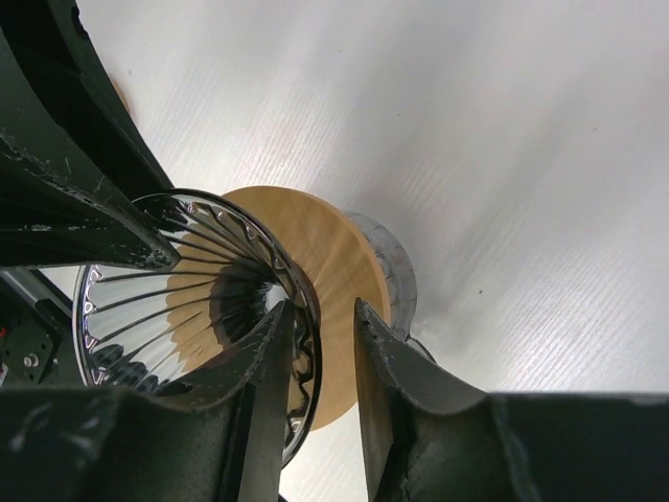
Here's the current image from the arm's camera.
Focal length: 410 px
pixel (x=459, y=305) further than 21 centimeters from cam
yes
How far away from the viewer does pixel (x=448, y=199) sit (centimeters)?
The depth is 26.1 centimeters.
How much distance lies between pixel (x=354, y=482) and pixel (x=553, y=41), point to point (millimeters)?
Around 323 millimeters.
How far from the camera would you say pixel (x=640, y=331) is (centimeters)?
It's roughly 23.2 centimeters from the lens.
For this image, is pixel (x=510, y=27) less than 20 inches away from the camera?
yes
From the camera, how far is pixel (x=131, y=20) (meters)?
Its depth is about 0.333 meters.
